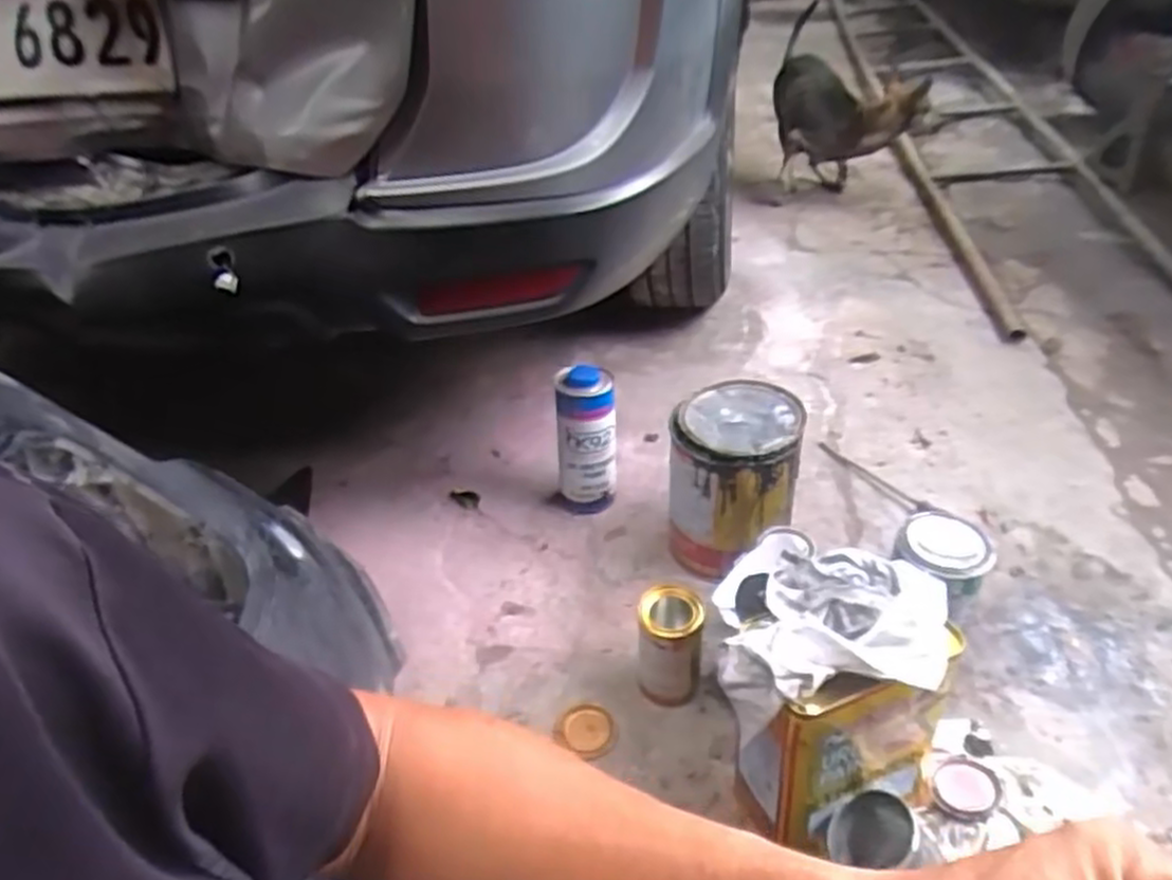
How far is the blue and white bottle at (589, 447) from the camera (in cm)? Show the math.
Edge pixels: (582, 363), (589, 513)
Actual size ~ 21.6 cm
Apparent size = sqrt((589 - 582)**2 + (513 - 363)**2) = 150 px
Focal length ~ 800 px
Depth = focal length * actual size / apparent size = 800 * 21.6 / 150 = 115.2 cm
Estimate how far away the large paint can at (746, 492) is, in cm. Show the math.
Edge pixels: (721, 382), (721, 579)
Actual size ~ 25.8 cm
Apparent size = 579 - 382 = 197 px
Depth = focal length * actual size / apparent size = 800 * 25.8 / 197 = 104.8 cm
